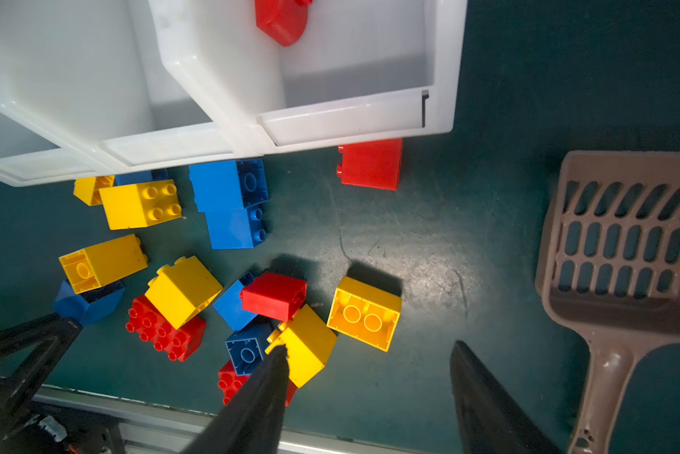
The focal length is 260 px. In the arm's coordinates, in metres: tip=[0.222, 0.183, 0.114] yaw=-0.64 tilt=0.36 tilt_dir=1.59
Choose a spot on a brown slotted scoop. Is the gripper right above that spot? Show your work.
Brown slotted scoop: pixel (632, 279)
Where the gripper would land: (391, 255)
Offset right in the image: about 0.153 m
Offset up in the image: about -0.003 m
Image right, in the arm's axes = (cos(yaw), sin(yaw)) = (cos(-0.64), sin(-0.64)) = (0.802, -0.597)
Image up, in the arm's axes = (-sin(yaw), cos(yaw)) = (0.597, 0.802)
Move = offset right * image right + offset up * image up = 0.153 * (0.802, -0.597) + (-0.003) * (0.597, 0.802) = (0.121, -0.094) m
New position = tip + move = (0.222, 0.183) + (0.121, -0.094) = (0.343, 0.089) m
Length of the move = sqrt(0.121^2 + (-0.094)^2) = 0.153 m
Lined up (within 0.02 m)? 0.153 >= 0.02, so no
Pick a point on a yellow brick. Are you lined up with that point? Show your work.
Yellow brick: pixel (96, 266)
Where the gripper would land: (391, 255)
Offset right in the image: about -0.236 m
Offset up in the image: about -0.013 m
Image right, in the arm's axes = (cos(yaw), sin(yaw)) = (cos(-0.64), sin(-0.64)) = (0.802, -0.597)
Image up, in the arm's axes = (-sin(yaw), cos(yaw)) = (0.597, 0.802)
Move = offset right * image right + offset up * image up = -0.236 * (0.802, -0.597) + (-0.013) * (0.597, 0.802) = (-0.197, 0.130) m
New position = tip + move = (0.222, 0.183) + (-0.197, 0.130) = (0.025, 0.313) m
Length of the move = sqrt((-0.197)^2 + 0.130^2) = 0.236 m
Lined up (within 0.02 m)? 0.236 >= 0.02, so no
